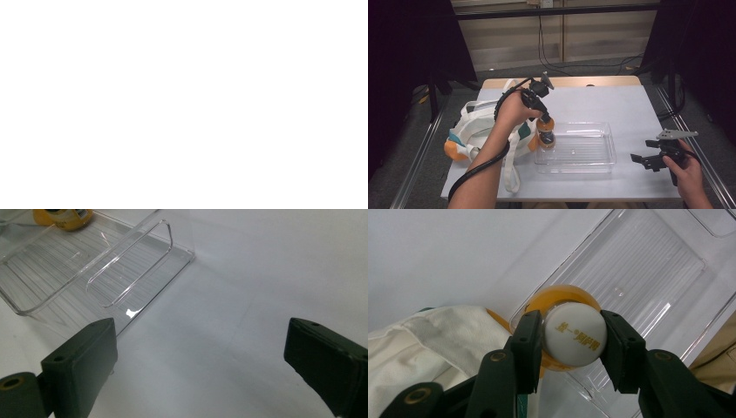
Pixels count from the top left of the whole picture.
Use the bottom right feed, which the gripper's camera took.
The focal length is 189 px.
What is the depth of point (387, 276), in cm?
23.2
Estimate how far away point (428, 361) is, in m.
0.17
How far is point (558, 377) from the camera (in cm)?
25.1
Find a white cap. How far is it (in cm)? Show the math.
Pixel: (575, 335)
Edges: (575, 302), (575, 367)
Apparent size = 367 − 302 = 65 px
Real size ≈ 3.1 cm
Depth = focal length × real size ÷ apparent size = 189 × 3.1 ÷ 65 = 9.0 cm
